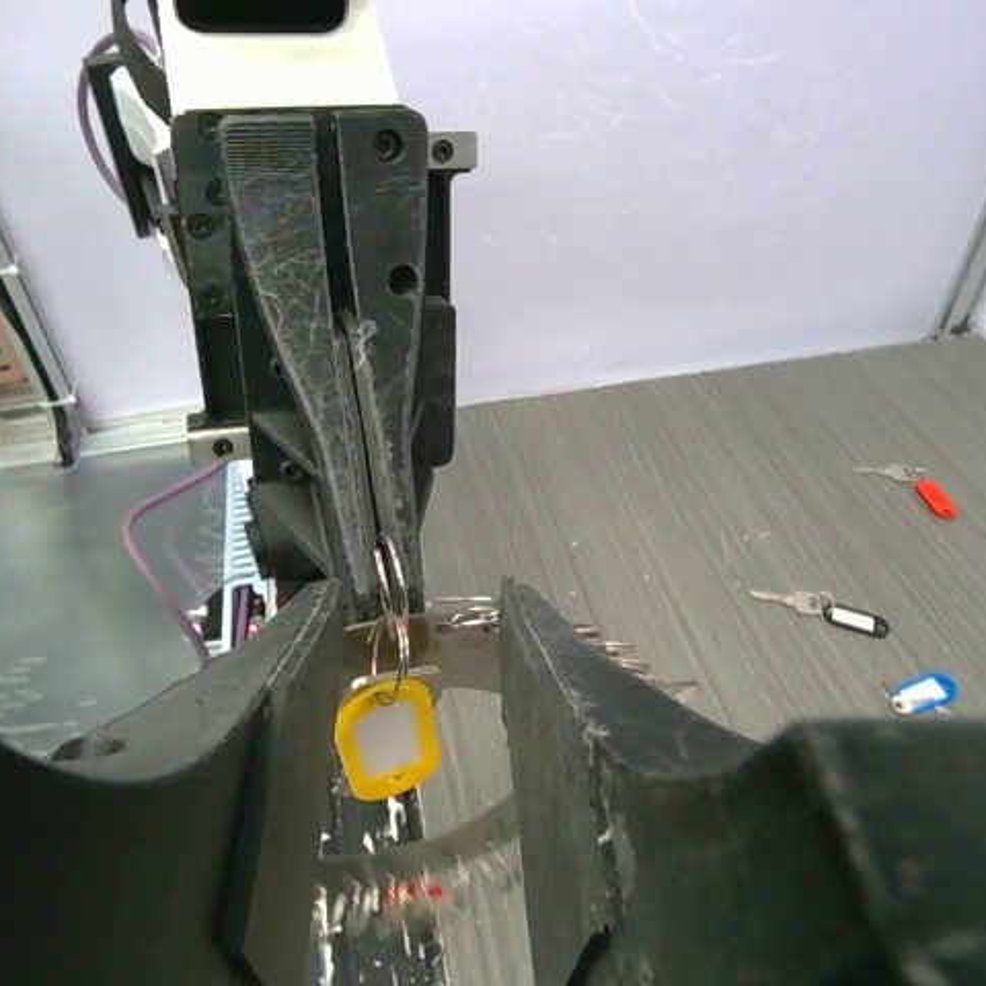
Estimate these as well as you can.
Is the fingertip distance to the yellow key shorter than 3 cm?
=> No
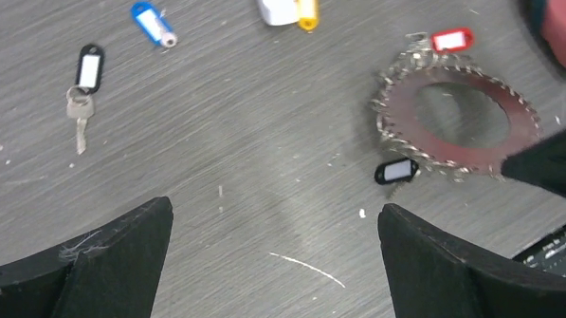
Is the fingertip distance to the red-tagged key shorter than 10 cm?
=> No
